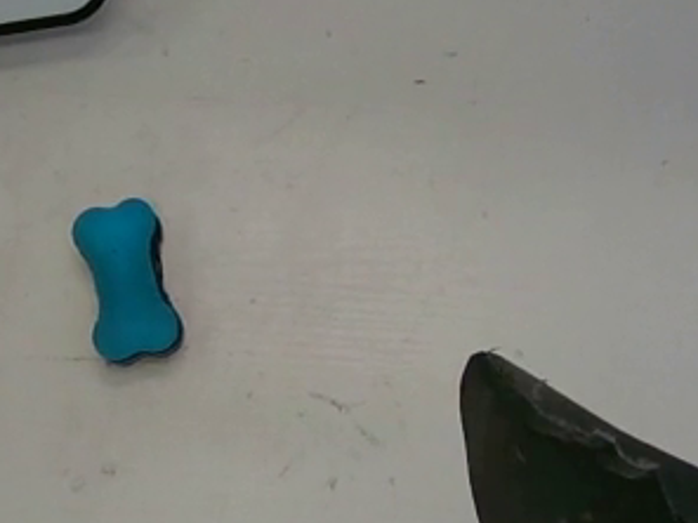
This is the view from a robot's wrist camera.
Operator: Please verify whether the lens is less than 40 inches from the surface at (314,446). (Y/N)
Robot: Y.
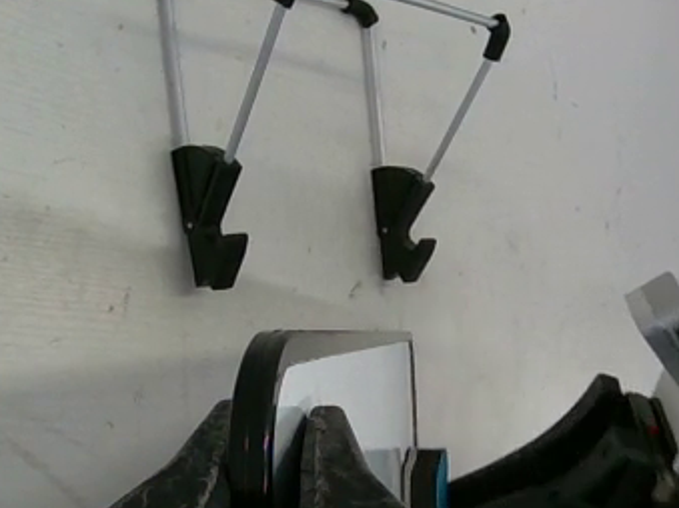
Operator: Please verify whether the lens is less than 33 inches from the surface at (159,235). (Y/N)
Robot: Y.
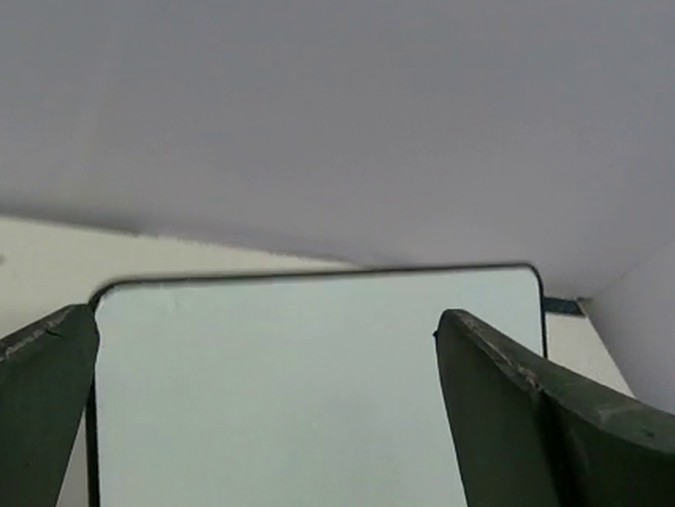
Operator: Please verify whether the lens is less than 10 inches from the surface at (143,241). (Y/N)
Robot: N.
